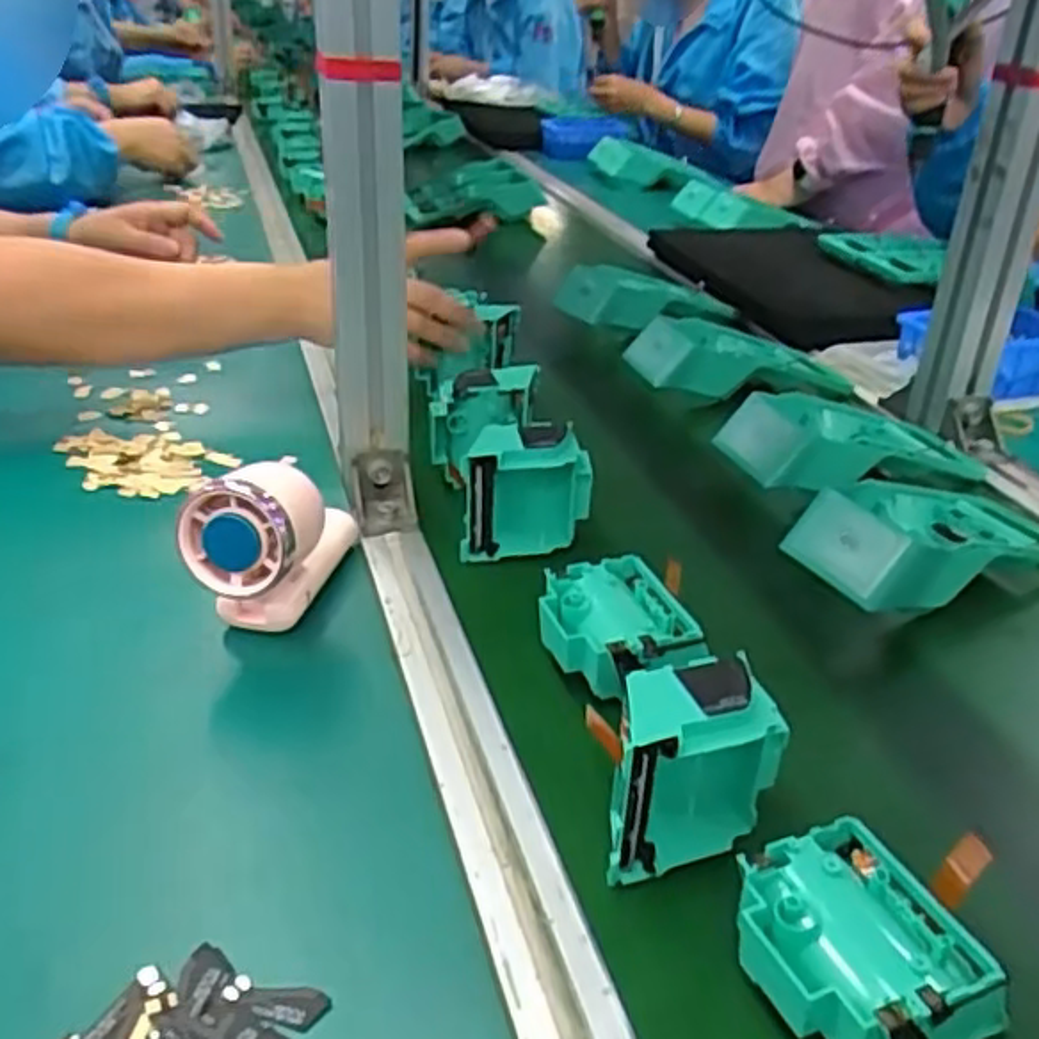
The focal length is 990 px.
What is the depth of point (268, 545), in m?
0.501
